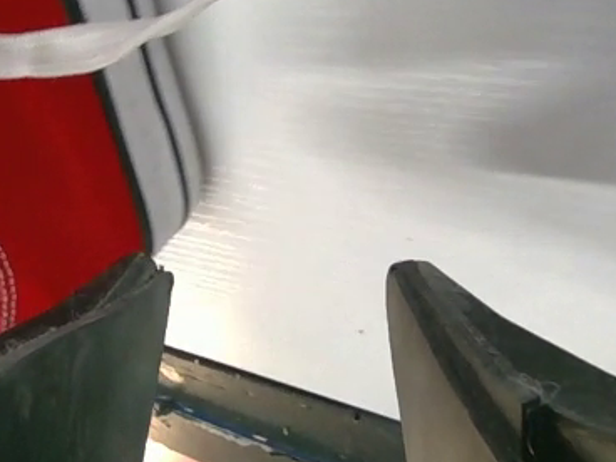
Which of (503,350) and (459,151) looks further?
(459,151)

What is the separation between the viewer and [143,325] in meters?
0.130

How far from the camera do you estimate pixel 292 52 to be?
0.537ft

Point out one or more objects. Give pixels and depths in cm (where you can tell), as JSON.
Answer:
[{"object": "sneaker", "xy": [2, 94], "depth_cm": 14.8}, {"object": "lace", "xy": [87, 44]}]

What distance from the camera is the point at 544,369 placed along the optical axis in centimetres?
8.6

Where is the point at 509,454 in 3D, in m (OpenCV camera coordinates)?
(0.020, 0.022, 0.074)

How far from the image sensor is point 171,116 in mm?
187

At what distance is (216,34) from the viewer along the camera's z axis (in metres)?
0.171

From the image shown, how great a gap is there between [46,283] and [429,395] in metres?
0.106

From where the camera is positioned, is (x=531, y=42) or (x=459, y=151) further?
(x=459, y=151)

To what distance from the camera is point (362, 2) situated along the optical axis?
14.4 cm

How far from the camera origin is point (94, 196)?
0.173 meters

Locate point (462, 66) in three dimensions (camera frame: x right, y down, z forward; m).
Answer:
(0.031, -0.033, 0.145)

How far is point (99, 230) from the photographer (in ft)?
0.585

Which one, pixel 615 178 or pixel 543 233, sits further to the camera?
pixel 543 233

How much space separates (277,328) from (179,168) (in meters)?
0.099

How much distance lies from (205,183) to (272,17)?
77 mm

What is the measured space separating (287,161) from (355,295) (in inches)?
2.22
